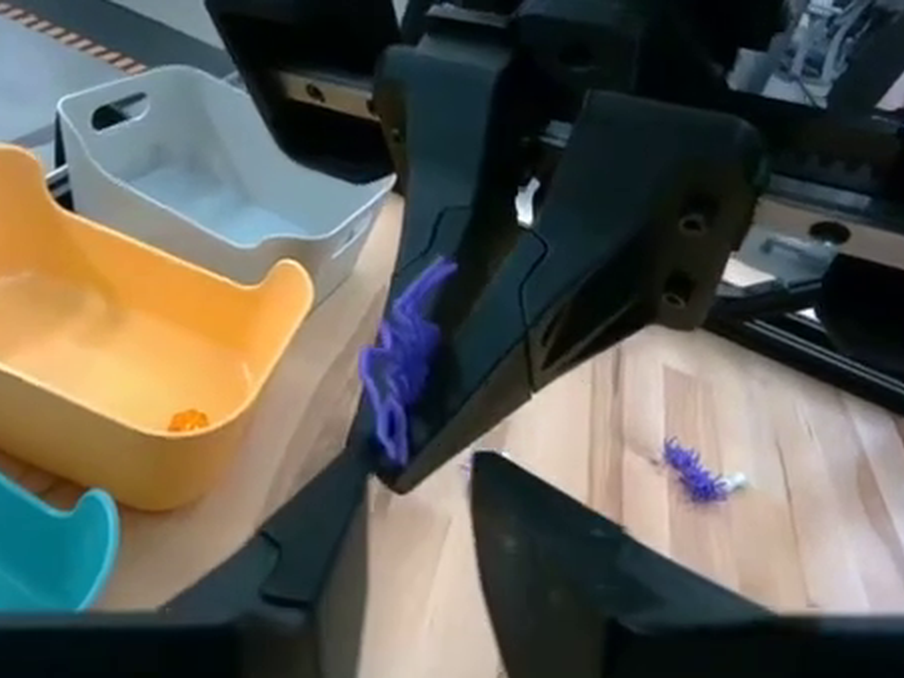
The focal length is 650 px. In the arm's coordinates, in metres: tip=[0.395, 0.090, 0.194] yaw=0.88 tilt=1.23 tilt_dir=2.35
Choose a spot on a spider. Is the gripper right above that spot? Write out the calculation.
Spider: at (405, 371)
Going straight down, the gripper lands at: (421, 482)
Gap right in the picture ≈ -0.005 m
Gap up in the picture ≈ 0.018 m
Picture right, in the arm's axes = (cos(yaw), sin(yaw)) = (cos(0.88), sin(0.88)) = (0.637, 0.771)
Picture up, in the arm's axes = (-sin(yaw), cos(yaw)) = (-0.771, 0.637)
Move = gap right × picture right + gap up × picture up = -0.005 × (0.637, 0.771) + 0.018 × (-0.771, 0.637) = (-0.017, 0.008) m
Target = tip + move = (0.395, 0.090) + (-0.017, 0.008) = (0.378, 0.098) m
Length of the move = √((-0.017)² + 0.008²) = 0.019 m
Lined up (within 0.02 m)? 0.019 < 0.02, so yes
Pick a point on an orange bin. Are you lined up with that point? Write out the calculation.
Orange bin: at (19, 301)
Going straight down, the gripper lands at: (421, 482)
Gap right in the picture ≈ -0.167 m
Gap up in the picture ≈ 0.237 m
Picture right, in the arm's axes = (cos(yaw), sin(yaw)) = (cos(0.88), sin(0.88)) = (0.637, 0.771)
Picture up, in the arm's axes = (-sin(yaw), cos(yaw)) = (-0.771, 0.637)
Move = gap right × picture right + gap up × picture up = -0.167 × (0.637, 0.771) + 0.237 × (-0.771, 0.637) = (-0.289, 0.022) m
Target = tip + move = (0.395, 0.090) + (-0.289, 0.022) = (0.106, 0.112) m
Length of the move = √((-0.289)² + 0.022²) = 0.290 m
Lined up (within 0.02 m)? 0.290 ≥ 0.02, so no
